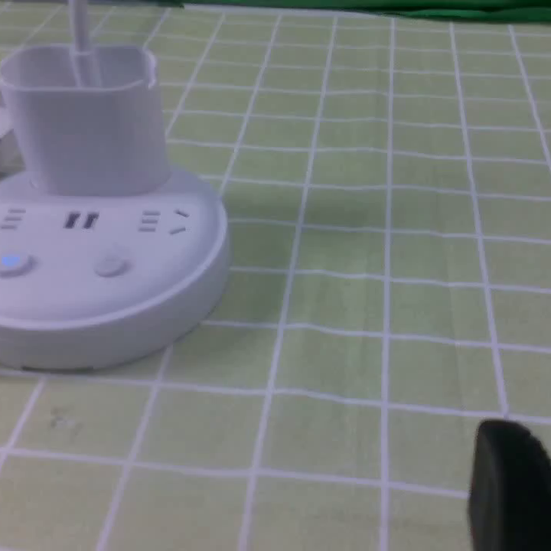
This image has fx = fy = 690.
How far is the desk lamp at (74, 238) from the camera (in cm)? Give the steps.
Real size ~ 13.5 cm
Opposite edges: (3, 85), (132, 360)
Apparent size = sqrt((132 - 3)**2 + (360 - 85)**2) = 304 px
Depth = focal length * real size / apparent size = 690 * 13.5 / 304 = 30.6 cm
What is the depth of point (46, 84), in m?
0.32
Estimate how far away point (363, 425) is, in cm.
28.0
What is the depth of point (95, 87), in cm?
32.2
